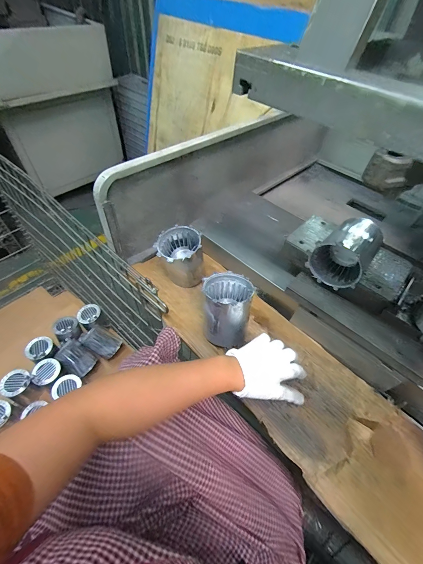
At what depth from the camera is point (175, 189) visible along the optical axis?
2.133ft

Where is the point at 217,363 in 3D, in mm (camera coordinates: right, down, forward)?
(8, 124, 393)

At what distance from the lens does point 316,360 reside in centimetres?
51.7

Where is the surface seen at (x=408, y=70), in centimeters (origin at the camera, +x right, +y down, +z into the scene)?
(33.5, -35.9, 44.0)

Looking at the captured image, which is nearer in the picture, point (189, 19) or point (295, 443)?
point (295, 443)

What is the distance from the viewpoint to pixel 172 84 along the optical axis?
4.882ft

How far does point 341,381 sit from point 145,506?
38.7cm

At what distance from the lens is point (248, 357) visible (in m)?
0.42

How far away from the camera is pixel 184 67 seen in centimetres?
141.2

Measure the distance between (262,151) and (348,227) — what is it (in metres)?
0.47

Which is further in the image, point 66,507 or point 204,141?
point 204,141

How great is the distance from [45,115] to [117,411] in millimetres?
1790

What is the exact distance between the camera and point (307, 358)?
0.52 meters

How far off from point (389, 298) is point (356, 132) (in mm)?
311

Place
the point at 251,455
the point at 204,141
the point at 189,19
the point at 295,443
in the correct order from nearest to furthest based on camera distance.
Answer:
the point at 295,443, the point at 251,455, the point at 204,141, the point at 189,19

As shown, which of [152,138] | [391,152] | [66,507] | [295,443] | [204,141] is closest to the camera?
[391,152]

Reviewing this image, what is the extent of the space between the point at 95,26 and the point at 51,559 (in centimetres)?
203.7

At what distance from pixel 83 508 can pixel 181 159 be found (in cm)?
65.0

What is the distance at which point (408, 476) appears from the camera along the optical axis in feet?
1.31

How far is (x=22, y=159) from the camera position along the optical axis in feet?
5.01

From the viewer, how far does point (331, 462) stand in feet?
1.31

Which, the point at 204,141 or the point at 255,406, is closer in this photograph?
the point at 255,406

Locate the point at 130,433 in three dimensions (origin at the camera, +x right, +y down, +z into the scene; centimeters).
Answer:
(-10.4, 19.4, 33.2)
